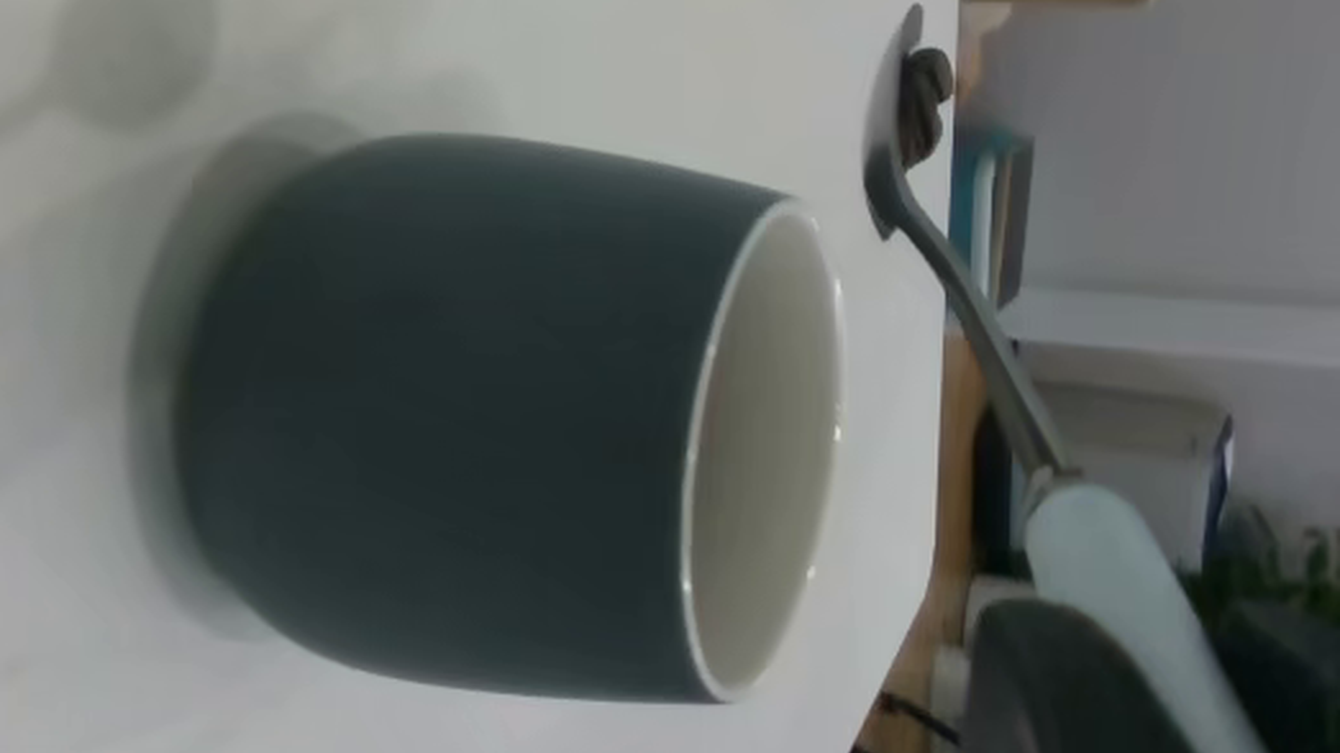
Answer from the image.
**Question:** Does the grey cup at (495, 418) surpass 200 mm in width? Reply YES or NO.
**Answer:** NO

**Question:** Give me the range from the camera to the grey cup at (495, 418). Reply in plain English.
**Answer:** From the viewpoint of this photo, the grey cup at (495, 418) is 231 mm away.

